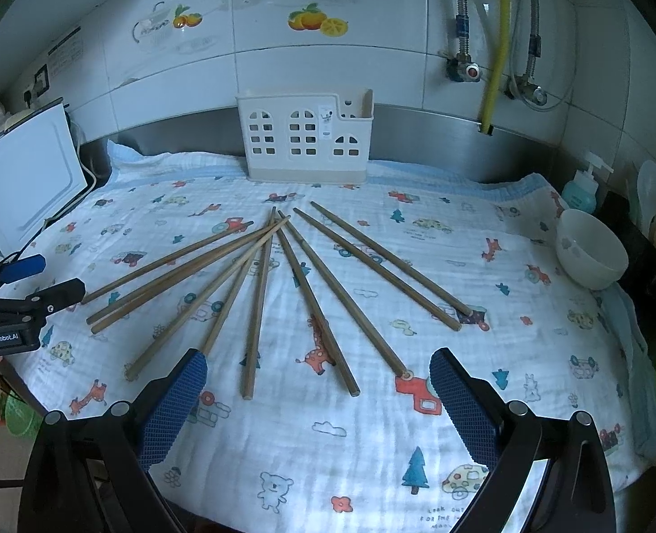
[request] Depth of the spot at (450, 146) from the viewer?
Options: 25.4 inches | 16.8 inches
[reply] 16.8 inches
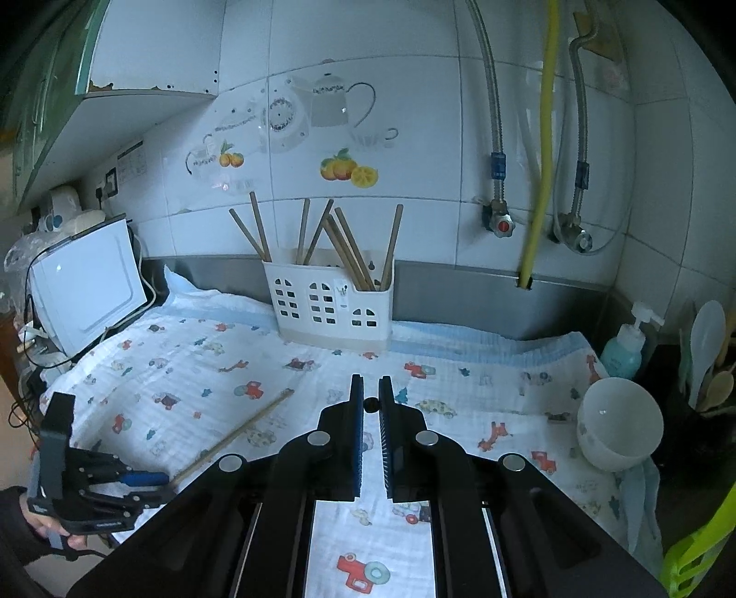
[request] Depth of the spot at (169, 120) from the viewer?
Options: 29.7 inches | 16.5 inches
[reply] 16.5 inches
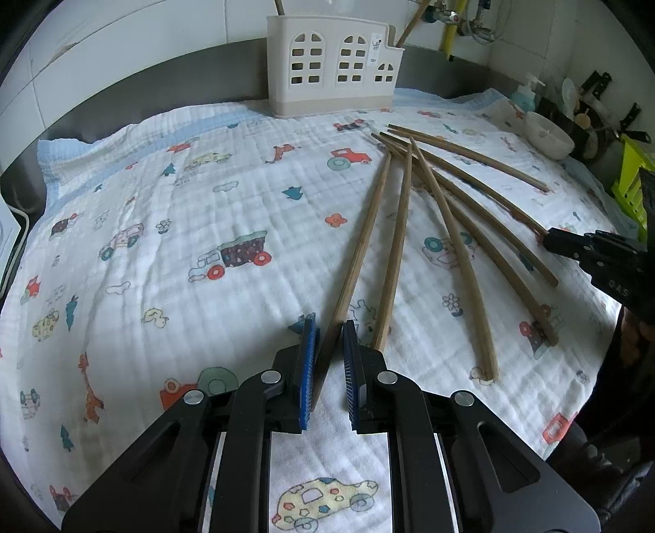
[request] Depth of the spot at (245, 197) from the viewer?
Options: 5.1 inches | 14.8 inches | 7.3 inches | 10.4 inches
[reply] 7.3 inches
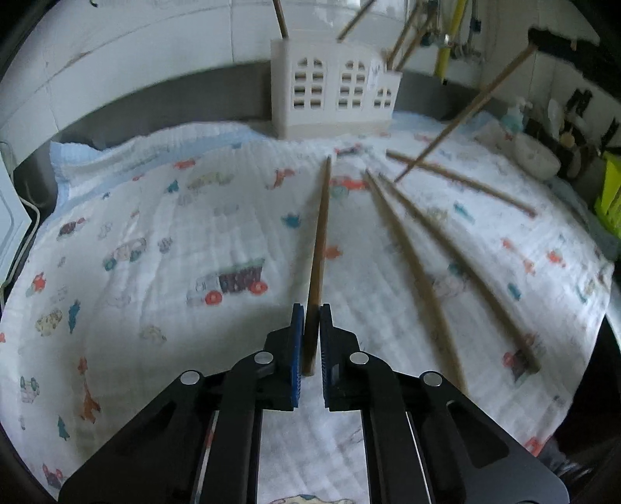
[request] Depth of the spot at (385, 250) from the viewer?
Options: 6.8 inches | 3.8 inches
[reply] 6.8 inches
